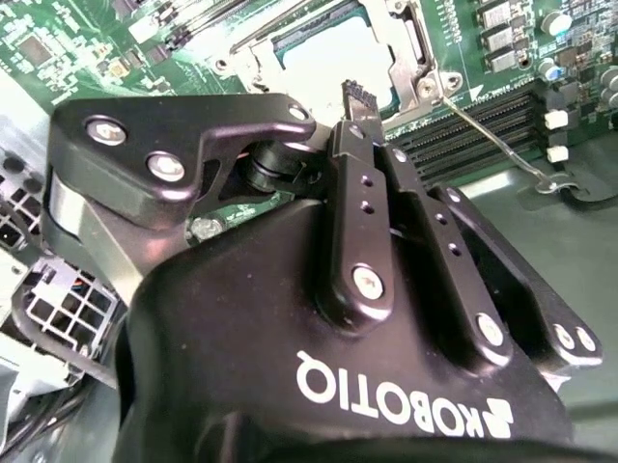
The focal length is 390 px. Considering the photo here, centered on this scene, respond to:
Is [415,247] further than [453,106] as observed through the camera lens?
No

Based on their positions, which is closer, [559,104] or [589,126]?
[559,104]

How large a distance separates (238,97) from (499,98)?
0.469 feet

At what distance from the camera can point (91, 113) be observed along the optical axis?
70 millimetres

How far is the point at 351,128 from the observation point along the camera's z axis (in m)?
0.113

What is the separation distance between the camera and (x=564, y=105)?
0.560ft

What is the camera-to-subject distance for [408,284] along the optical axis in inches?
3.08

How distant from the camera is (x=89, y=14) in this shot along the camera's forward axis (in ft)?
0.539

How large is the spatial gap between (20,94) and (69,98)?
0.032 metres

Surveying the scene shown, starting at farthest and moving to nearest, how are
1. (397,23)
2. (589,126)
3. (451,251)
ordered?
(589,126) → (397,23) → (451,251)

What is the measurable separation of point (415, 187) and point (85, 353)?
23.4 cm

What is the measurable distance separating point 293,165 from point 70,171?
0.056m

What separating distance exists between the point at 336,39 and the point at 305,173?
3.28 inches

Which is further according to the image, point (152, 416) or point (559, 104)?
point (559, 104)

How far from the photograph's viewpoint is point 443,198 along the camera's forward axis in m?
0.108

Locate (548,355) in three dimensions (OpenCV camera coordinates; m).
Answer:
(0.049, 0.026, 0.078)

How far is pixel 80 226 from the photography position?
74mm

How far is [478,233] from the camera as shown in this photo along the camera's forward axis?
10.2 cm

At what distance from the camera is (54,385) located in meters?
0.228

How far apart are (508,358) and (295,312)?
3.8 centimetres

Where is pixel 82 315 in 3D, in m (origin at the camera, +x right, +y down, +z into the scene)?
(-0.146, 0.055, 0.246)

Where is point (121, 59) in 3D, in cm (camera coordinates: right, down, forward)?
(-8.7, -8.0, 17.6)

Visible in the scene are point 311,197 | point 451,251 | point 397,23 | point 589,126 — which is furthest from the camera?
point 589,126
